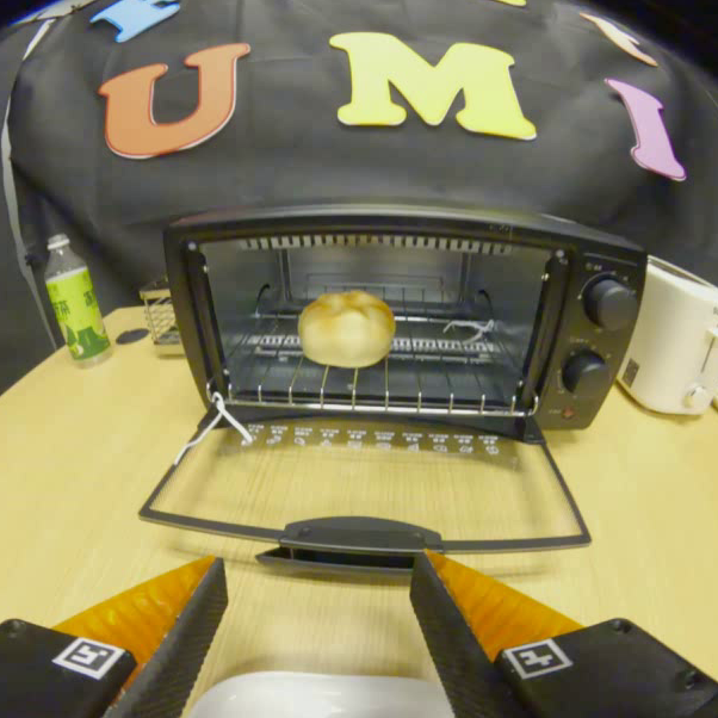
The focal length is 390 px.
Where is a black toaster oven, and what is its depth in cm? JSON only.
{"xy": [575, 322], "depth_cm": 21.3}
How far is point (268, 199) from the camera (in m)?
0.54
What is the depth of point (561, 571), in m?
0.18
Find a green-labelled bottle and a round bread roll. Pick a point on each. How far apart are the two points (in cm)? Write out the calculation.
Green-labelled bottle: at (76, 301), depth ≈ 39.6 cm
Round bread roll: at (346, 327), depth ≈ 26.5 cm
Offset across the image ≈ 34.4 cm
Depth offset = 39.6 − 26.5 = 13.1 cm
Straight-line distance = √(offset across the image² + depth offset²) = √(34.4² + 13.1²) = 36.8 cm
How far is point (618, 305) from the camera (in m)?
0.19
